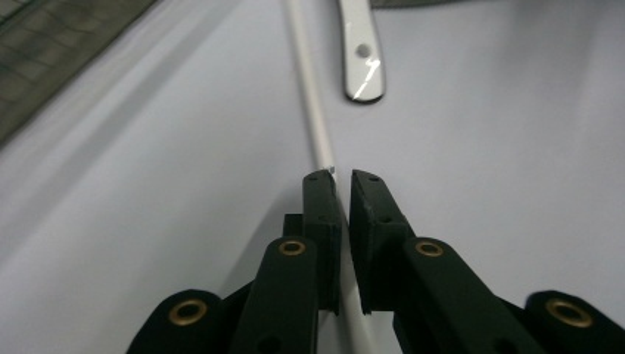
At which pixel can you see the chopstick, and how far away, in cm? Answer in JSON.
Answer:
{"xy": [310, 96], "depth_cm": 13.5}

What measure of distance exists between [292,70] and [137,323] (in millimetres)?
111

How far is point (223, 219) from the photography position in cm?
11.2

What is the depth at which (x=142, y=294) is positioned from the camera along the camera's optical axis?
0.101 meters

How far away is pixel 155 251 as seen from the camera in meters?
0.107

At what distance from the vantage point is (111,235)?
10.8cm

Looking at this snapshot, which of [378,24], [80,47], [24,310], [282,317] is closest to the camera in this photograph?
[282,317]

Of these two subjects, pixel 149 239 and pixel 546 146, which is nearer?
pixel 149 239

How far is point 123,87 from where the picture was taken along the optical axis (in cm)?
13.3

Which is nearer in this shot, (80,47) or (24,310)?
(24,310)

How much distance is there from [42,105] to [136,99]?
3.2 centimetres

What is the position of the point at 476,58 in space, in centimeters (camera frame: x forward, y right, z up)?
(14.8, 7.7, 5.6)

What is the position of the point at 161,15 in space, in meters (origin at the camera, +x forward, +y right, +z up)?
(0.150, -0.072, 0.077)

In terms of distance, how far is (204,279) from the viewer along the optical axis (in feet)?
0.340

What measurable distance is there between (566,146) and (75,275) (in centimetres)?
18.9

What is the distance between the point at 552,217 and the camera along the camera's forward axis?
11.8 centimetres

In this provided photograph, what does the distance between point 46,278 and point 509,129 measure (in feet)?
0.585

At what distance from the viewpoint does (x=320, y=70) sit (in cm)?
14.1
